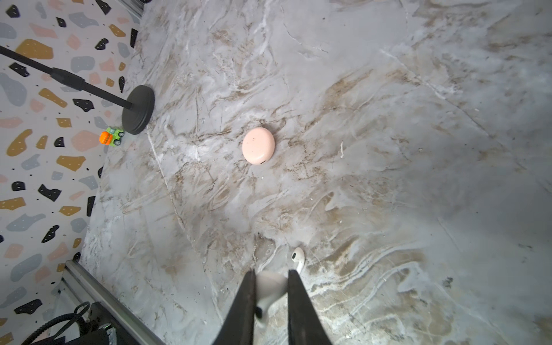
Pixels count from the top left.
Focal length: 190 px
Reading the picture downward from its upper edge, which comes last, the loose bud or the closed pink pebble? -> the loose bud
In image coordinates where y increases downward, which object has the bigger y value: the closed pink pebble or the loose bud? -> the loose bud
